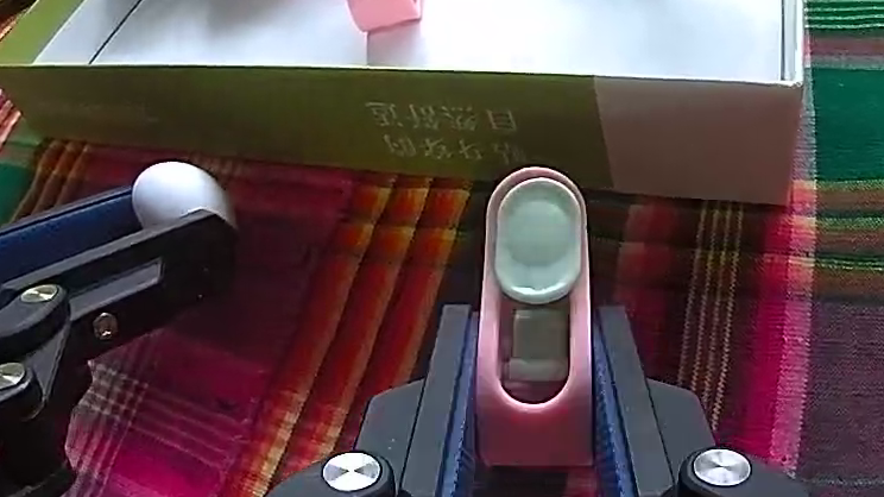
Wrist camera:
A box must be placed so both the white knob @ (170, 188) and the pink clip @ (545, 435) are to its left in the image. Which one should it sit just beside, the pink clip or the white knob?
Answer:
the pink clip
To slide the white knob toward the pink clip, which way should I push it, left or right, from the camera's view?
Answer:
right
